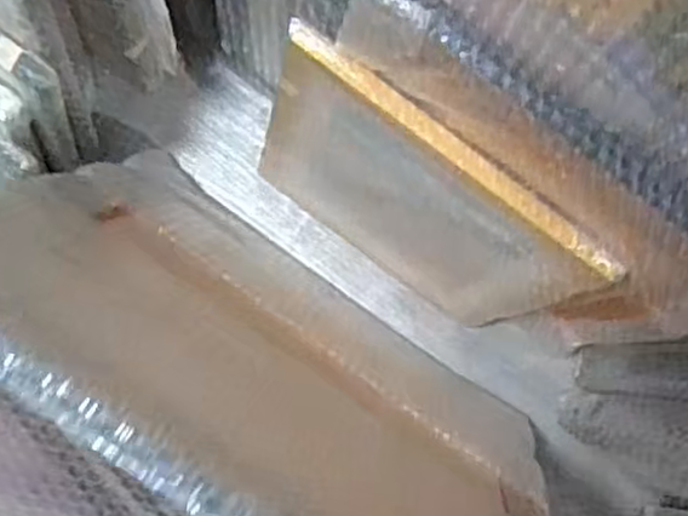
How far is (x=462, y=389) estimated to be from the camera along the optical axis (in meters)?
0.858

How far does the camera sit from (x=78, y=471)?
52.8cm

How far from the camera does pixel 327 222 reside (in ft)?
2.851

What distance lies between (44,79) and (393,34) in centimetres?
25.8

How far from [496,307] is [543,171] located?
0.258 metres

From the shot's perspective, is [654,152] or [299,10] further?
[299,10]

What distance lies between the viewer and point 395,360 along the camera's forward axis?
844mm

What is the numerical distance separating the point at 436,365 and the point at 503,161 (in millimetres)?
348

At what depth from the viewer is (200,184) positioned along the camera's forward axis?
2.932ft

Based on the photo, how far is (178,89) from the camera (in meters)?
0.898

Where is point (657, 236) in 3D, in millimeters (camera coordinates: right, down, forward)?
(190, -12, 531)

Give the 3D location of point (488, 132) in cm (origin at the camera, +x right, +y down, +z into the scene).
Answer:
(9.1, -7.8, 55.4)

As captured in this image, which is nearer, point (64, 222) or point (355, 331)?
point (64, 222)

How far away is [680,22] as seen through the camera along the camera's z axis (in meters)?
0.377

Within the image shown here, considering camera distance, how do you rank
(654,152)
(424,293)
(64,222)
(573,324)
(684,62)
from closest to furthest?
(684,62)
(654,152)
(64,222)
(573,324)
(424,293)

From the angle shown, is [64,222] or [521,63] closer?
[521,63]

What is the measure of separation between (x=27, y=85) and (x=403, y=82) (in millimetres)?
265

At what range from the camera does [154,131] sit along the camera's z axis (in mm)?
913

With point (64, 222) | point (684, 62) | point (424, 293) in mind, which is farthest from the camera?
point (424, 293)

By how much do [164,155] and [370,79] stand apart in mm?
361

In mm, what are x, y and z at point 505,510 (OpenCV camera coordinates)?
(120, 186, 630)

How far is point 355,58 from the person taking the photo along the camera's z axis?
1.872 feet

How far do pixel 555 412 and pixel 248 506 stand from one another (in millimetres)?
572
